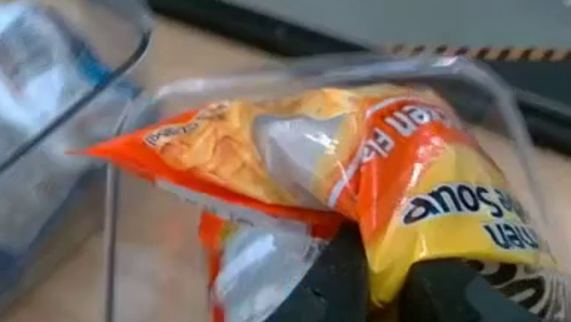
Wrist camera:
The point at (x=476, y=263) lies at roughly 8.3 cm from the camera.
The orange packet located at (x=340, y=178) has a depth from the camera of 9.7 cm.
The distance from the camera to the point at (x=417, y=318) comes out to 7.1 cm.
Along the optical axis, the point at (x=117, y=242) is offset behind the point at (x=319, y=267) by 19.3 cm.
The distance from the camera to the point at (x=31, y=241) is 24.3 cm.
